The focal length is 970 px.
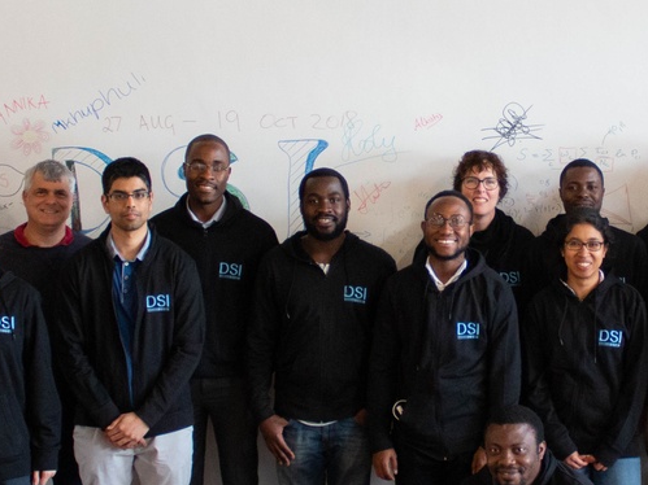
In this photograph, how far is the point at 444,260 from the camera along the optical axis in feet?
10.9

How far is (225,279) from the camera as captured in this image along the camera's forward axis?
12.1 ft

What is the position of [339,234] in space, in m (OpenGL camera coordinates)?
(0.06, 0.03, -3.58)

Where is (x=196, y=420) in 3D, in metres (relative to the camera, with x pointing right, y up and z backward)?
(-0.47, -0.68, -3.74)

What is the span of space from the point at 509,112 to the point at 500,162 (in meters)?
0.30

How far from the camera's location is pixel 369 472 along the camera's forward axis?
358 cm

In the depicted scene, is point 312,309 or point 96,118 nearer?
point 312,309

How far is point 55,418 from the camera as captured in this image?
339cm

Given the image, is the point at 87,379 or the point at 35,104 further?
the point at 35,104

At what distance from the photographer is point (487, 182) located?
365 cm

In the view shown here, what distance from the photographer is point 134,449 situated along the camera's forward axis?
3505 mm

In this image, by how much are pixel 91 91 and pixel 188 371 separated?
1.42 meters

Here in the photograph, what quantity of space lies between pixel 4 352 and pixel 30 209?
0.67 metres

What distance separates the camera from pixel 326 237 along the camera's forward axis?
3.54 metres

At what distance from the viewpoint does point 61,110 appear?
4.24 meters

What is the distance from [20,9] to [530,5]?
2145mm

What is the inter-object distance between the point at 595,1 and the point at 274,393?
2062mm

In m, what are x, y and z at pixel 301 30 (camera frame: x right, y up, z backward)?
(-0.08, 0.89, -4.09)

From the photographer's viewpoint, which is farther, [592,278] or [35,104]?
[35,104]

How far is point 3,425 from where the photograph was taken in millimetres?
3276

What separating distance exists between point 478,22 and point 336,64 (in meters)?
0.62
